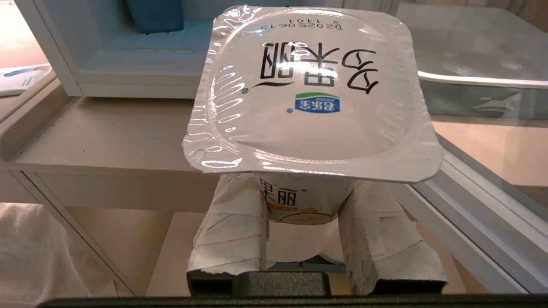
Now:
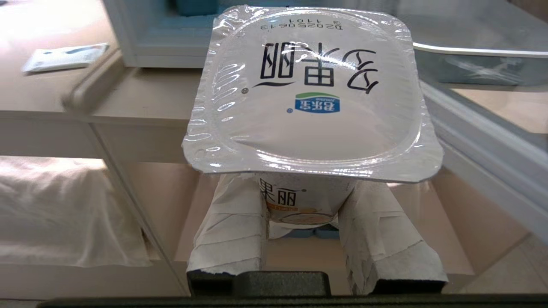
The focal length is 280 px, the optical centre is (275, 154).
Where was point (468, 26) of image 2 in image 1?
[471, 41]
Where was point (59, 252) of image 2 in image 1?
[16, 289]
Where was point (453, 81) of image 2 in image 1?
[454, 114]
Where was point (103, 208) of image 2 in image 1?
[65, 242]
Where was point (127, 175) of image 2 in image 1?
[77, 219]
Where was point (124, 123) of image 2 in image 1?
[56, 171]
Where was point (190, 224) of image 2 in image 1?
[166, 254]
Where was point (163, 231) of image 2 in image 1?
[131, 268]
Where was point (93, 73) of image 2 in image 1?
[22, 107]
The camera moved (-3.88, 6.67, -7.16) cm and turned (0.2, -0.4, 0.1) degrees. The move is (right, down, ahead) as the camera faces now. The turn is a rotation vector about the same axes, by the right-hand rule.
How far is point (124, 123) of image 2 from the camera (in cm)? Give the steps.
In image 1: (56, 171)
Lens distortion: small
Without the rotation = (56, 171) rotated by (-0.2, 0.4, -0.1) degrees = (59, 172)
Shift in x = 59 − 124 = -65 px
Pixels from centre = 59 − 275 = -216 px
Depth = (focal length × move right − pixels from centre × move ahead) ÷ shift = (280 × (-3.88) − (-216) × (-7.16)) ÷ (-65) = (-1086.4 − 1546.56) ÷ (-65) = -2632.96 ÷ (-65) = 40.5 cm
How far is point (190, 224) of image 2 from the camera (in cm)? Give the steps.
In image 1: (166, 254)
Lens distortion: small
Without the rotation = (166, 254) rotated by (-0.2, 0.4, -0.1) degrees = (168, 255)
Shift in y = 255 − 224 = 31 px
Pixels from centre = 255 − 154 = 101 px
Depth = (focal length × move down − pixels from centre × move ahead) ÷ shift = (280 × 6.67 − 101 × (-7.16)) ÷ 31 = (1867.6 − (-723.16)) ÷ 31 = 2590.76 ÷ 31 = 83.6 cm
